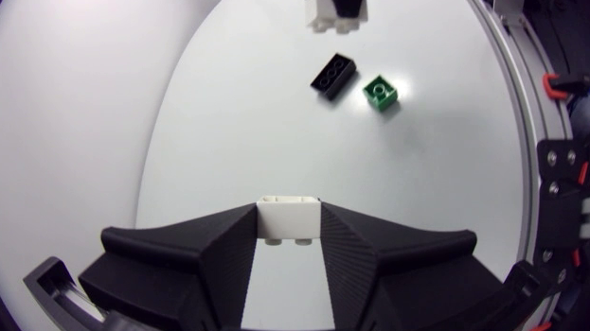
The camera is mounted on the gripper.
the white duplo brick located at <289, 226> depth (from camera)	104 millimetres.
point <133, 133> distance from viewpoint	549 millimetres.
range to point <181, 142>	467 millimetres.
point <133, 133> distance from the white duplo brick located at <289, 226>	697 millimetres.
